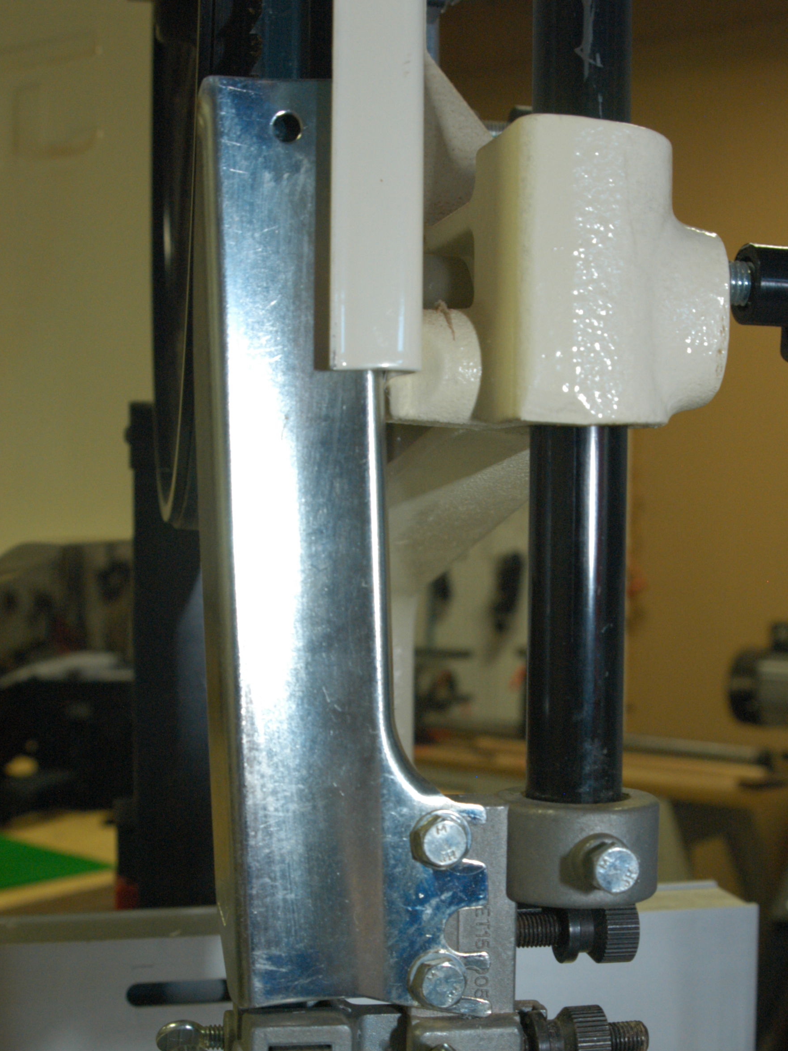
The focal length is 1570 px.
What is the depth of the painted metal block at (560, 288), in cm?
36.2
